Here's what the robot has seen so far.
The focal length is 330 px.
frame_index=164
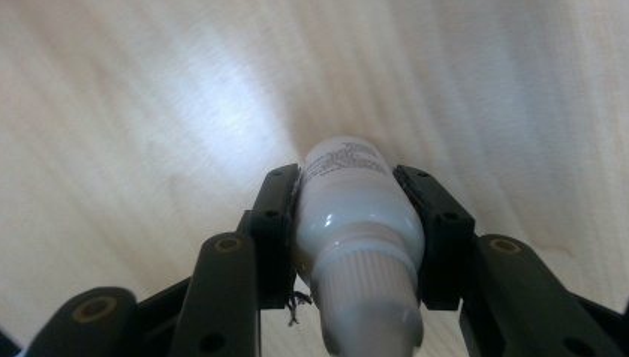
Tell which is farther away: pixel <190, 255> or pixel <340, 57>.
pixel <190, 255>
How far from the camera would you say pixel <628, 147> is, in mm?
123 millimetres
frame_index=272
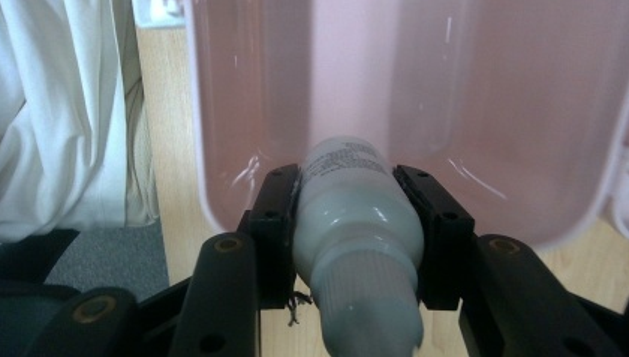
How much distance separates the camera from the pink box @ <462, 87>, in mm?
234 millimetres
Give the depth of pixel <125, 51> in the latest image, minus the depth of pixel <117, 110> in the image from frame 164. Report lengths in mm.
134 millimetres
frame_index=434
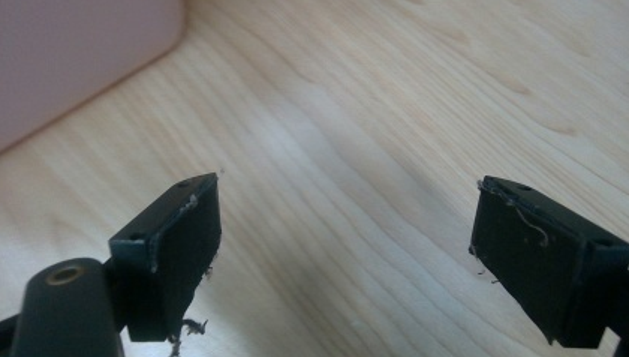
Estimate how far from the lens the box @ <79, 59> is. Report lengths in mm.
136 millimetres
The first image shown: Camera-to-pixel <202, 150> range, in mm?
126 millimetres
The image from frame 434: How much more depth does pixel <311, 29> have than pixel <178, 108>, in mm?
27 millimetres
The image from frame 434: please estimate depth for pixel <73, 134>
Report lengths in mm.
143 millimetres
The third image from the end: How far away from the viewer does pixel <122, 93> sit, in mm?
119 millimetres
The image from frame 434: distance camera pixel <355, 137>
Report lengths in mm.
164 millimetres
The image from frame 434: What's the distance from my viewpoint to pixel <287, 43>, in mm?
176 millimetres
